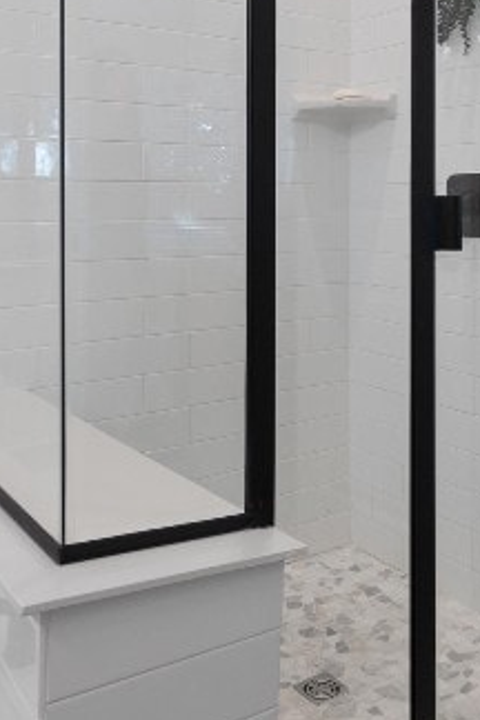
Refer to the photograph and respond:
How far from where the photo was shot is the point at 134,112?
1.22 m

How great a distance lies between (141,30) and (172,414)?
56cm

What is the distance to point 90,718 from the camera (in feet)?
3.62

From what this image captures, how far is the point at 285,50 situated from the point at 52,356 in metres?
0.54

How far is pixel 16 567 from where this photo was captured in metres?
1.13

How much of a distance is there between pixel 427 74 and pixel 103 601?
0.94 m

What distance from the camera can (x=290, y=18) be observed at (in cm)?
122

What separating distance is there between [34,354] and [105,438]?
17cm

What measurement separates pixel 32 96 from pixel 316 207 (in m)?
0.45

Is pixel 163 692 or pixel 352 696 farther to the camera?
pixel 352 696

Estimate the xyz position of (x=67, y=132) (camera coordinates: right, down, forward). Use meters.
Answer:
(-0.22, -0.29, 1.10)

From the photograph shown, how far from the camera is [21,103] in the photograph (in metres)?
1.27

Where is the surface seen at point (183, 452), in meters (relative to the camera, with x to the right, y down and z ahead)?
(-0.08, 0.12, 1.29)

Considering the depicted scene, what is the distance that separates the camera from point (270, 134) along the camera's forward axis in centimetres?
120

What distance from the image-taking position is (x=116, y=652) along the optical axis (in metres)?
1.11

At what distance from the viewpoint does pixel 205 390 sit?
1300mm

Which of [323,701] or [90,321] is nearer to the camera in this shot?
[90,321]

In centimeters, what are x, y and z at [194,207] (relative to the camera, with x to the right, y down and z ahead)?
(-7, -22, 124)

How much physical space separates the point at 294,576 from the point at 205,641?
302 mm

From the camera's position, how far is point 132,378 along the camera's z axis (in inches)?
49.7
